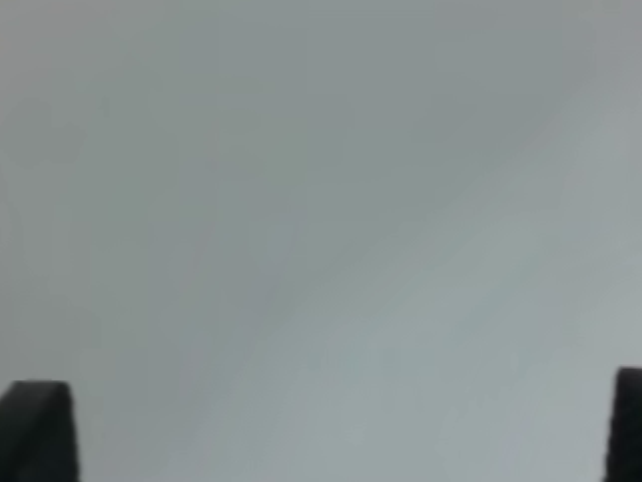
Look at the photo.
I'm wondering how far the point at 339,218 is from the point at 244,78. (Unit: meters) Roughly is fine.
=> 0.05 meters
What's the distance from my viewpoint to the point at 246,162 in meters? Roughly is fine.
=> 0.35 meters
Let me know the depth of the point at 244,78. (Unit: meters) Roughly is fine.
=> 0.36 meters
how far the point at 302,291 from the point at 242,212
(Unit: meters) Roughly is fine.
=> 0.03 meters
